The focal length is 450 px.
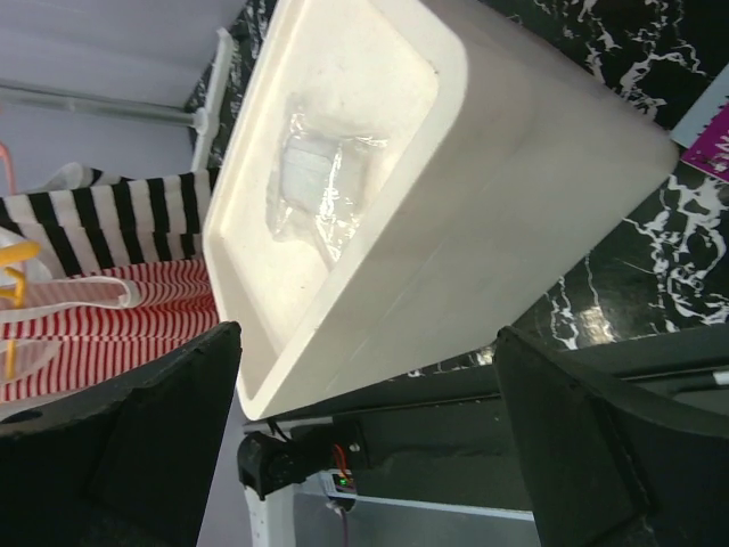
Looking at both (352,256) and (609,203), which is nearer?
(352,256)

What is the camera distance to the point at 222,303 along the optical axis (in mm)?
358

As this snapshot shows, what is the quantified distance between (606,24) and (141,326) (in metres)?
0.53

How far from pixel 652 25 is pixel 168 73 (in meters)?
0.90

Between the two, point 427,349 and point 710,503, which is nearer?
point 710,503

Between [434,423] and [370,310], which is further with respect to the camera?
[434,423]

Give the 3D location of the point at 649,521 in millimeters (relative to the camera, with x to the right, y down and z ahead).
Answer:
(43, 37, 68)

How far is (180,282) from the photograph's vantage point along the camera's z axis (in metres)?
0.53

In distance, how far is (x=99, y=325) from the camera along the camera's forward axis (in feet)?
1.48

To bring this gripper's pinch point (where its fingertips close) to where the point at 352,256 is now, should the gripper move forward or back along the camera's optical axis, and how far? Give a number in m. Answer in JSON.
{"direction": "forward", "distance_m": 0.062}

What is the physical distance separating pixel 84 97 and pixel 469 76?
1025 millimetres

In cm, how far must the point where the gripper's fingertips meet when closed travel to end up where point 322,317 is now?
8.8

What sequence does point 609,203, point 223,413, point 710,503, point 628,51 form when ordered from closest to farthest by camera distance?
point 710,503 → point 223,413 → point 609,203 → point 628,51

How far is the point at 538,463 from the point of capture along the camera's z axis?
0.369 ft

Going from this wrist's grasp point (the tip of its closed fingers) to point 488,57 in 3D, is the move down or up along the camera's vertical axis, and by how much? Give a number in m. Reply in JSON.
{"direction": "up", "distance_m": 0.102}

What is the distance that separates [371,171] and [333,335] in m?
0.09

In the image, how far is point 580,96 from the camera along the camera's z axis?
0.749 feet

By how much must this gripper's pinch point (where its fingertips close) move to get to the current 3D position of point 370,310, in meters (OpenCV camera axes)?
(0.003, -0.001, 0.107)

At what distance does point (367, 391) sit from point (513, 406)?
0.53 metres

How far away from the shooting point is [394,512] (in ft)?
2.03

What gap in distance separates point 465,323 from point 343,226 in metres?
0.17

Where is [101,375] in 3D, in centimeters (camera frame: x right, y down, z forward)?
(-27.8, 10.1, 46.1)

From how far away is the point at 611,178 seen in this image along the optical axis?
0.29 m

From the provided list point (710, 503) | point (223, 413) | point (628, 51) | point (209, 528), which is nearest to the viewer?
point (710, 503)

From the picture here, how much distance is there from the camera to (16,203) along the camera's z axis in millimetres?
448

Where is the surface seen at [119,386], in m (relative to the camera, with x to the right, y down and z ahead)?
(-0.053, 0.023, 0.094)

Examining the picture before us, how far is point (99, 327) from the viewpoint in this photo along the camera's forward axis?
451mm
